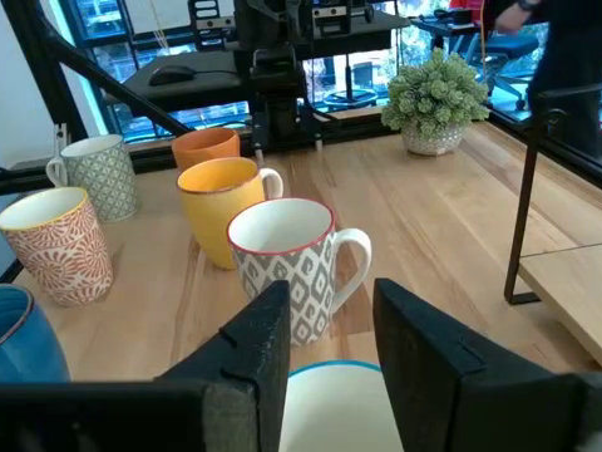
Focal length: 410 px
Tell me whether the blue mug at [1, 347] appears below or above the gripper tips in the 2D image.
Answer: below
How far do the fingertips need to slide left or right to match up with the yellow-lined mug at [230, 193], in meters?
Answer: left by 0.07
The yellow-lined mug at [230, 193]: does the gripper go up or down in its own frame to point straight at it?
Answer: down
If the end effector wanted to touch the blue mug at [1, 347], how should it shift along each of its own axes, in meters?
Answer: left by 0.19; down by 0.10; forward by 0.11
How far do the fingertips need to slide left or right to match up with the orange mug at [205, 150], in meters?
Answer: left by 0.12
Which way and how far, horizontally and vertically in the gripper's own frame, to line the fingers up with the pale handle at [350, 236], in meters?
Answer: right by 0.03; down by 0.06
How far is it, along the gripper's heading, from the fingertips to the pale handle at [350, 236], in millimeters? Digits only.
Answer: 190
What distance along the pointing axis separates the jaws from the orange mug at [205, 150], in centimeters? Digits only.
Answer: 41
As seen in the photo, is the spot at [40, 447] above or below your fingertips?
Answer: below
